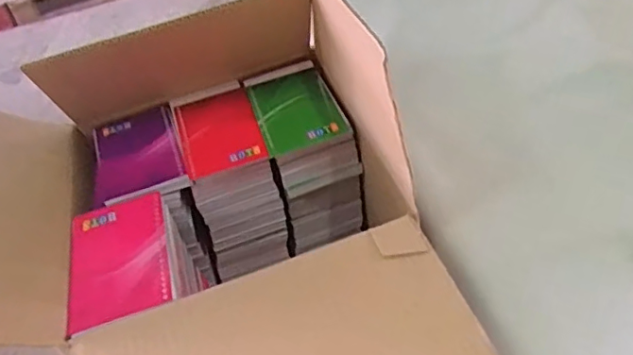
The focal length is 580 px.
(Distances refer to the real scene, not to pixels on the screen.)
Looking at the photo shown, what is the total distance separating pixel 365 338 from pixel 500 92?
1.051ft

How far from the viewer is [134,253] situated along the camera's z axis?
1.553 ft

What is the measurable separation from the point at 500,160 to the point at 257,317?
267 mm

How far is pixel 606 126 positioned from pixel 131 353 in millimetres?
449

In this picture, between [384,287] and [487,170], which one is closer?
[384,287]

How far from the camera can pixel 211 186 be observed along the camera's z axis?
55.5 cm

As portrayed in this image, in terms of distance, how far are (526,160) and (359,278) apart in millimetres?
211

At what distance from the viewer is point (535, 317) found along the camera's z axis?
403 millimetres

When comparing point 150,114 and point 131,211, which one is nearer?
point 131,211

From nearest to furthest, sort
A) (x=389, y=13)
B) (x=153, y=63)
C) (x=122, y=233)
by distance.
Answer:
(x=122, y=233) → (x=153, y=63) → (x=389, y=13)

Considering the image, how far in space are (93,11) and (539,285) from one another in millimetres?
2497

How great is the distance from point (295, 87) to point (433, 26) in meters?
0.195

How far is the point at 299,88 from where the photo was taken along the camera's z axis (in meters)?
0.607

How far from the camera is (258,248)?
0.625 meters

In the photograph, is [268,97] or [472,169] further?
[268,97]

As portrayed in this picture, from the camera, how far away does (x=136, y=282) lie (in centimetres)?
45.3

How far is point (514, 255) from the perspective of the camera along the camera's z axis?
1.482 feet

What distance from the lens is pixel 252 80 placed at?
63.1 centimetres

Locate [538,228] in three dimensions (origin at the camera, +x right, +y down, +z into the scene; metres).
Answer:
(0.179, 0.041, 0.469)

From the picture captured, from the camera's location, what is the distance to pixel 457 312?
381 mm

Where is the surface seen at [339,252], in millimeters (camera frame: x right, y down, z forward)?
(17, 56, 431)

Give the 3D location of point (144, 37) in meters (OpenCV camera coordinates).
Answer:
(-0.155, -0.126, 0.522)

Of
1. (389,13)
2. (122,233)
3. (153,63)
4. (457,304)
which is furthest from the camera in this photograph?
(389,13)
